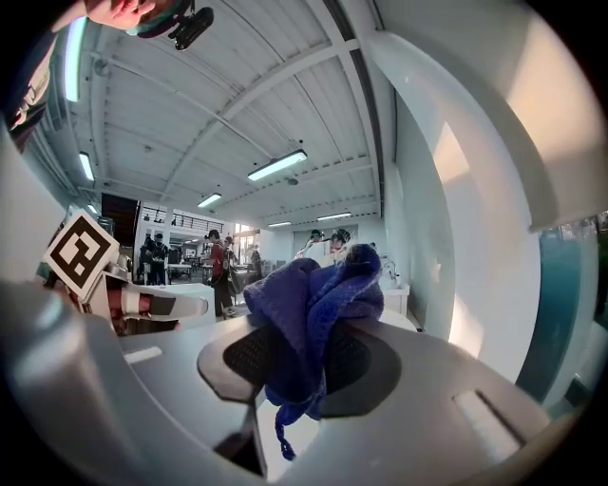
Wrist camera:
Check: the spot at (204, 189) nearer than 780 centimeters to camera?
yep
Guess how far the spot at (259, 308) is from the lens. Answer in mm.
79 millimeters
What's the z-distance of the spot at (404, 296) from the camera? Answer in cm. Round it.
106 centimeters
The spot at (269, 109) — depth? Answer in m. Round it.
1.42 meters
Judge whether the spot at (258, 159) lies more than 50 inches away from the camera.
yep
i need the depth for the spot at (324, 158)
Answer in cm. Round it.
246 centimeters
